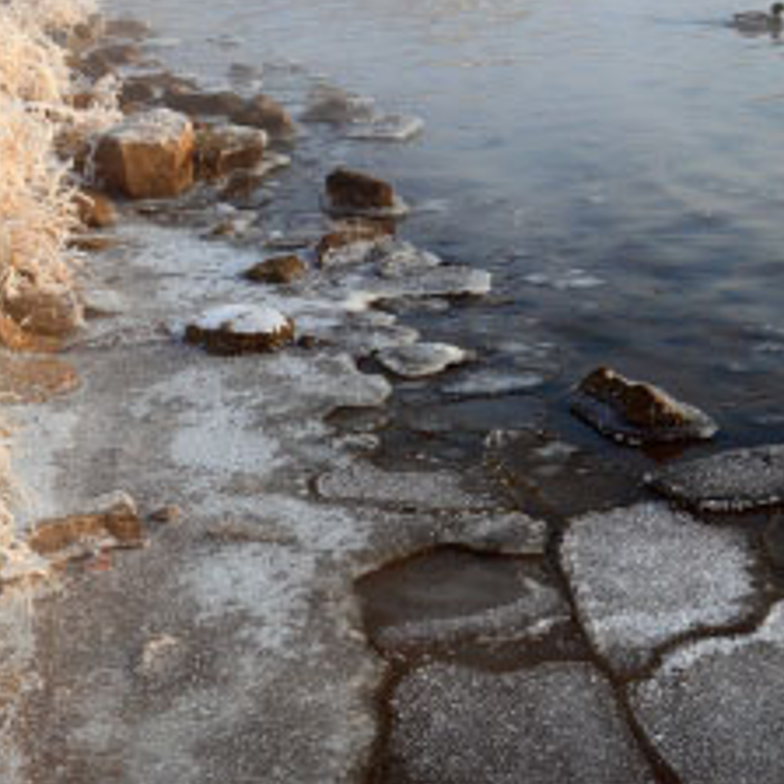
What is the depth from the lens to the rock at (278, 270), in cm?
822.7
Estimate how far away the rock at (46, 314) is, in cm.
703.5
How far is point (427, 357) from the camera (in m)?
7.070
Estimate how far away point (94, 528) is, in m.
4.992
